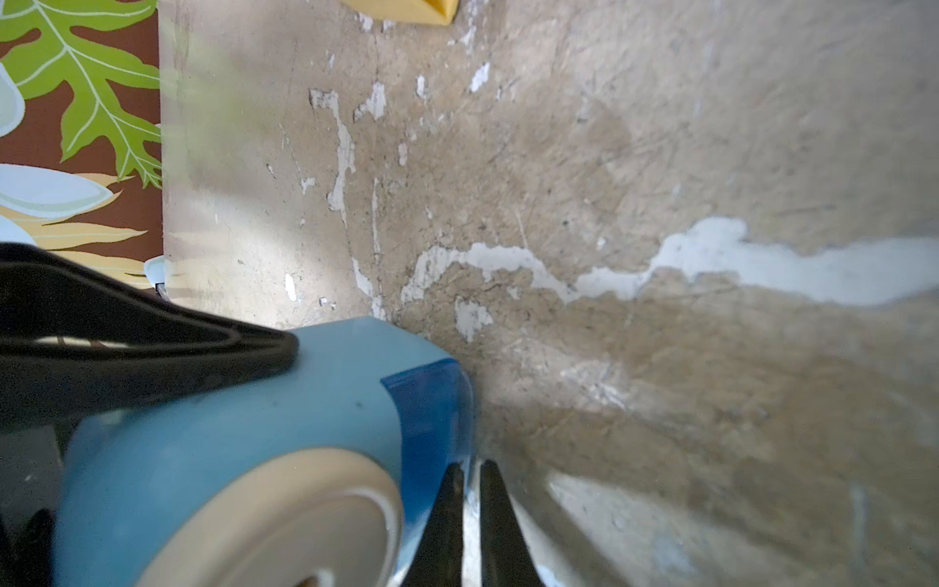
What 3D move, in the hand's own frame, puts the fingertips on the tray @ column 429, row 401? Left: 1.1 centimeters, up: 2.1 centimeters, forward: 0.7 centimeters
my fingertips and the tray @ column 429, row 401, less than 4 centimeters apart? Yep
